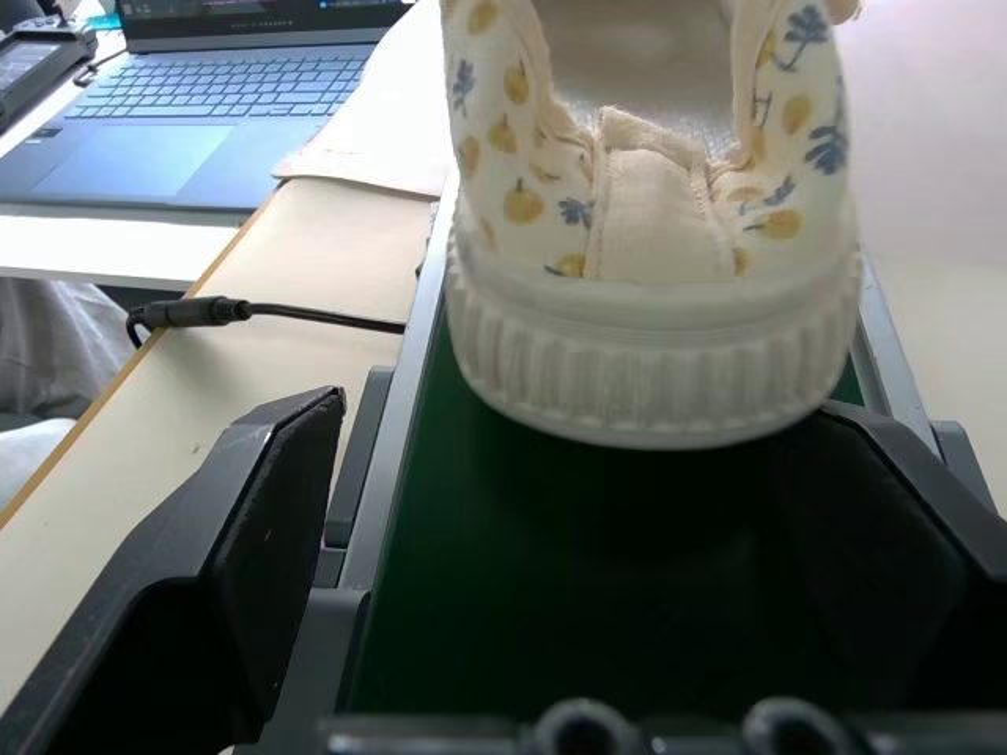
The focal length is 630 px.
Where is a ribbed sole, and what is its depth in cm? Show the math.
Location: (683, 381)
Endpoints: (453, 343), (845, 354)
Size in pixels = sqrt((845 - 453)^2 + (354 - 343)^2) = 392 px
Actual size: about 5.2 cm
Depth = focal length * actual size / size in pixels = 630 * 5.2 / 392 = 8.4 cm
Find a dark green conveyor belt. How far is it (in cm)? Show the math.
Location: (554, 570)
Endpoints: (398, 516), (812, 611)
Size in pixels = sqrt((812 - 398)^2 + (611 - 516)^2) = 425 px
Actual size: about 6.0 cm
Depth = focal length * actual size / size in pixels = 630 * 6.0 / 425 = 8.9 cm
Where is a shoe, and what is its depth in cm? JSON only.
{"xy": [652, 291], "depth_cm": 7.4}
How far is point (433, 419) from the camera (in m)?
0.107
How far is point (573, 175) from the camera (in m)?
0.079
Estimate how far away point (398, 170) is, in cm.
27.3
